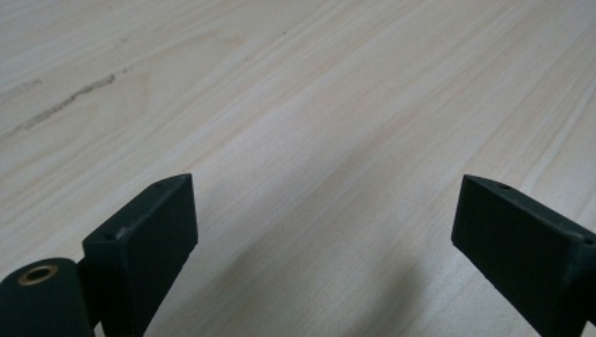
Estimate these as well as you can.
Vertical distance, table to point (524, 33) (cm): 0.0
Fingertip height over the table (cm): 1.9
